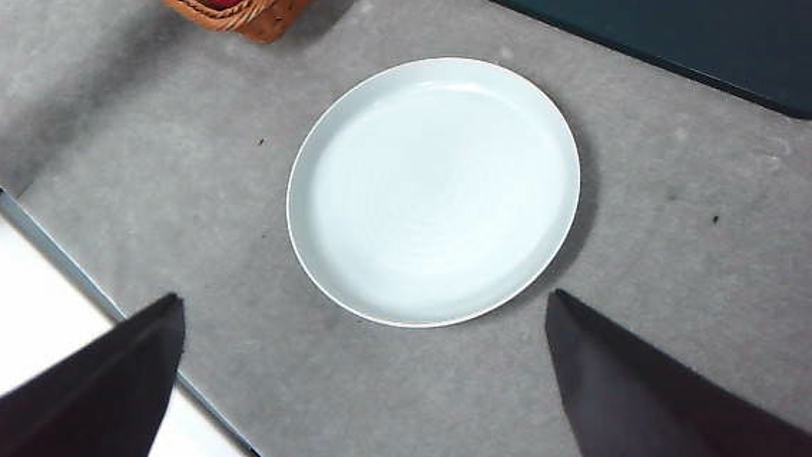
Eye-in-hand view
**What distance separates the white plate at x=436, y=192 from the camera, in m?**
0.408 metres.

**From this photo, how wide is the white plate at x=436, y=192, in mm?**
183 millimetres.

